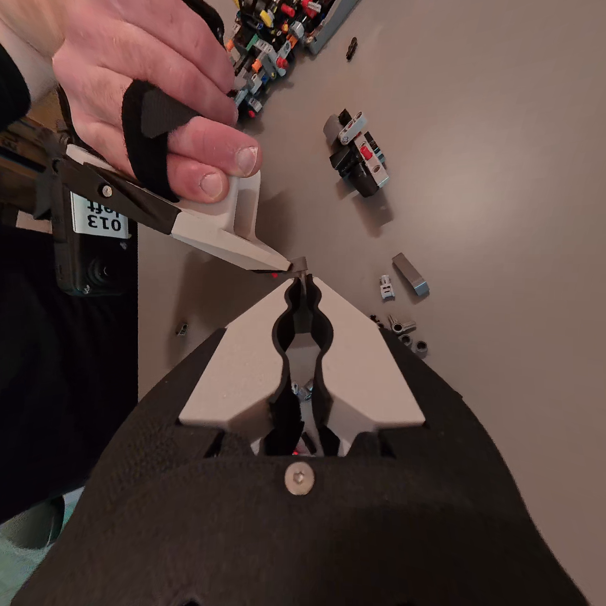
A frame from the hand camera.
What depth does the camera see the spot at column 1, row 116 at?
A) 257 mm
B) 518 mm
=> A
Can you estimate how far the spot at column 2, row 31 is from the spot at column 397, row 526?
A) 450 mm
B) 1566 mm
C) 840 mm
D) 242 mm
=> A
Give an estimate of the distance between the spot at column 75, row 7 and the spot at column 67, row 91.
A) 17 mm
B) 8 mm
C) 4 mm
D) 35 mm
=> D
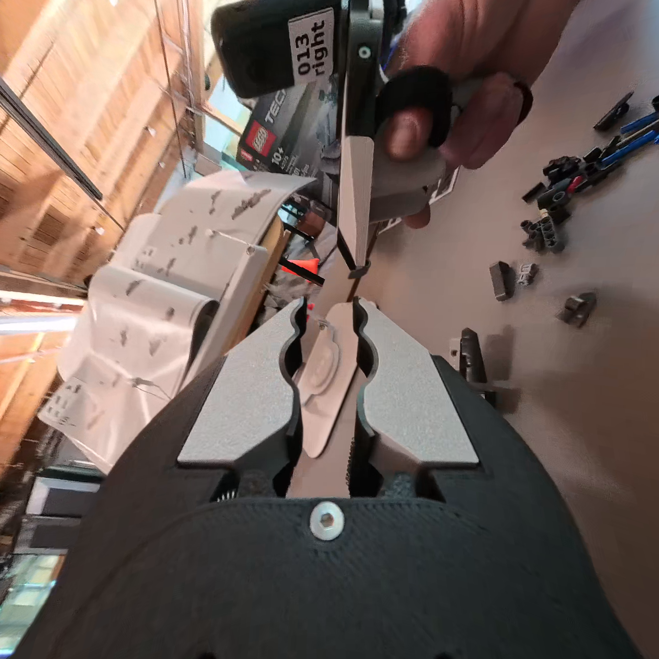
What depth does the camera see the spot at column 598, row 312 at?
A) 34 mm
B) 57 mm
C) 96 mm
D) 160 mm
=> D
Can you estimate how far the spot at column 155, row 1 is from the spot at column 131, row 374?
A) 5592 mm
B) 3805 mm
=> A
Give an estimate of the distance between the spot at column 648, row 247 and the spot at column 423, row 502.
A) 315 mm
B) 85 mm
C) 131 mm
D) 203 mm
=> D
